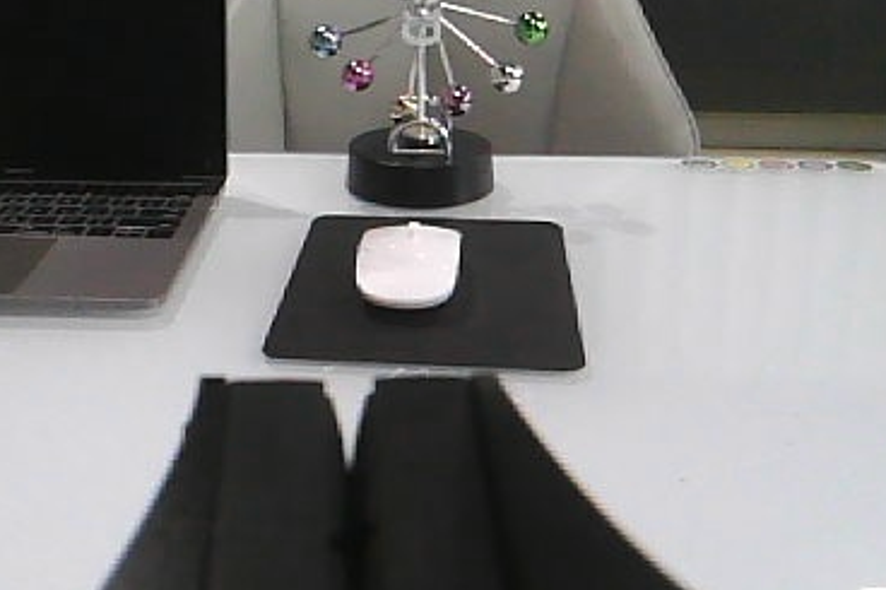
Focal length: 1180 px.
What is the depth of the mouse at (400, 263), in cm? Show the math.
Actual span: about 5.7 cm
Opposite edges: (356, 259), (456, 270)
Span in the image = sqrt((456 - 356)^2 + (270 - 259)^2) = 101 px
Depth = focal length * actual span / span in the image = 1180 * 5.7 / 101 = 66.6 cm
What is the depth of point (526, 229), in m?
0.764
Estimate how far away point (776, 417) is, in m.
0.540
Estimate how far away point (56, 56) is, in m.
0.844
